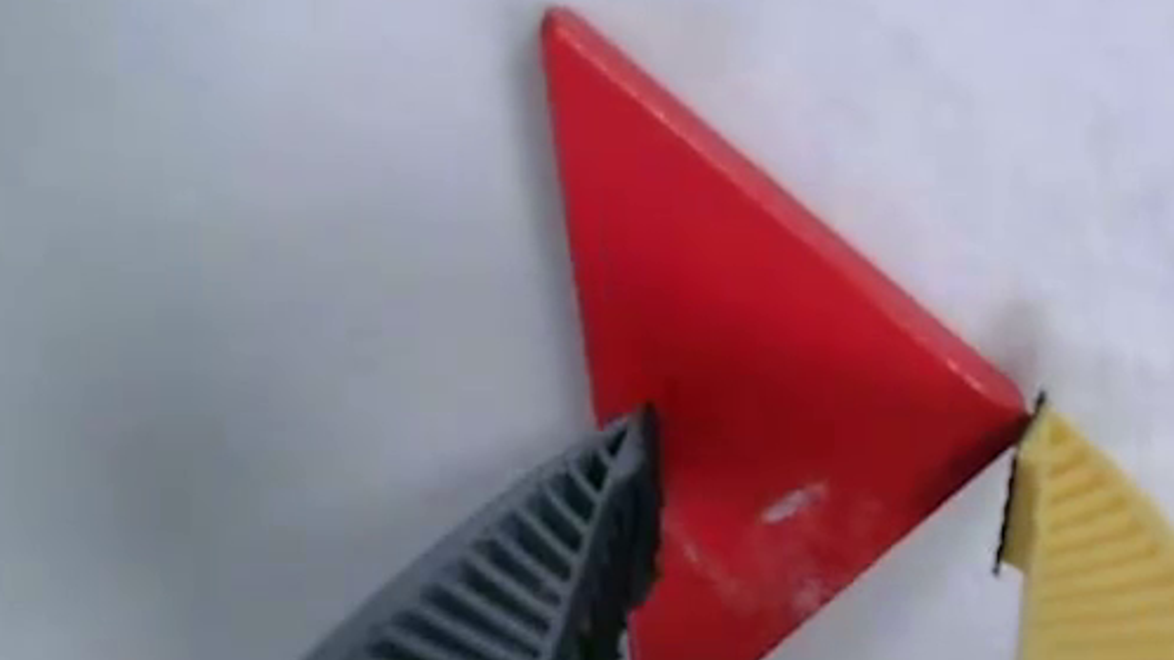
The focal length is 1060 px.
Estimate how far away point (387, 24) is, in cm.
11.1
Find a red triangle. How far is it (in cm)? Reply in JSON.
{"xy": [823, 413], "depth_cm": 11.8}
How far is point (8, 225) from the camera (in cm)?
12.2
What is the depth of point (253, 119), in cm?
11.6
